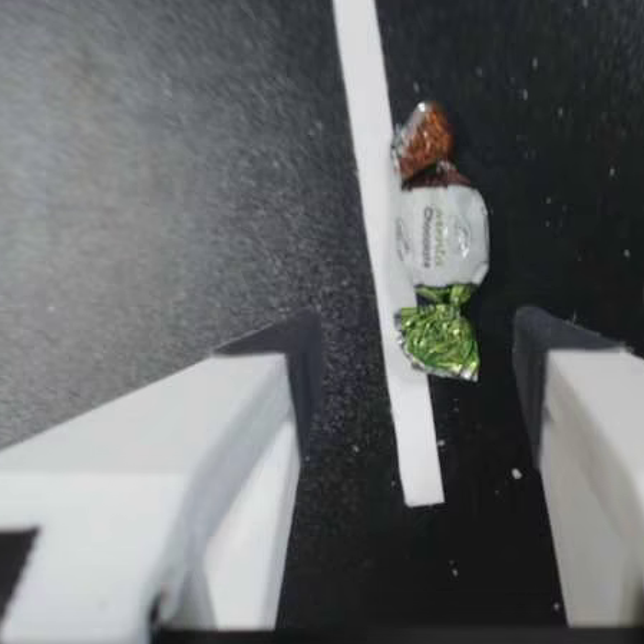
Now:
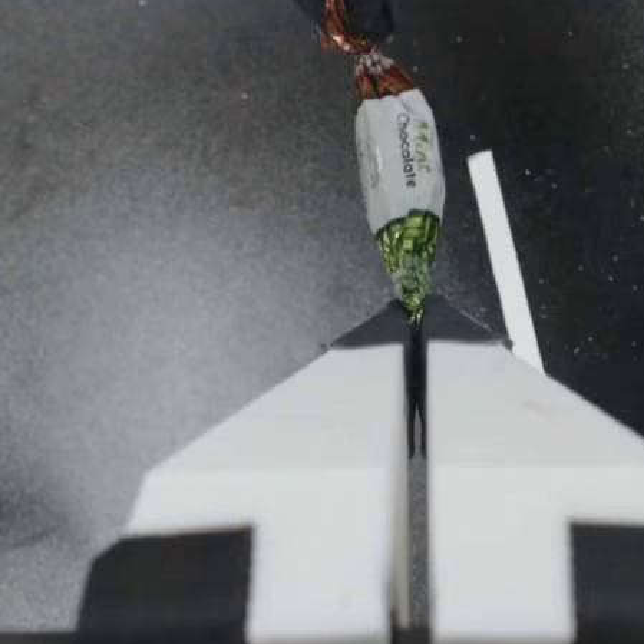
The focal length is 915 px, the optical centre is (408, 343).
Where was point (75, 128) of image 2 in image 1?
out of view
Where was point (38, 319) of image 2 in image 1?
out of view
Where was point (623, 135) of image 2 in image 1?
out of view
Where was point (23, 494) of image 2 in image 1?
out of view
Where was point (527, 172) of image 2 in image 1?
out of view
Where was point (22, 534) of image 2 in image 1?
out of view
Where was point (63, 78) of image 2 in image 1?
out of view
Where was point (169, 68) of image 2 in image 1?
out of view
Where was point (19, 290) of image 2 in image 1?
out of view
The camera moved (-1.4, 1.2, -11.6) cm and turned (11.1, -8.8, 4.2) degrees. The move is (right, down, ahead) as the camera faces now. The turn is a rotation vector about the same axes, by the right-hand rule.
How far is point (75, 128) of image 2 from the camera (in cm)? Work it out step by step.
In image 1: out of view, so can't triangulate
Estimated depth ≈ 38.5 cm
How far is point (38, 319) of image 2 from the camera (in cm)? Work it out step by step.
In image 1: out of view, so can't triangulate
Estimated depth ≈ 37.7 cm
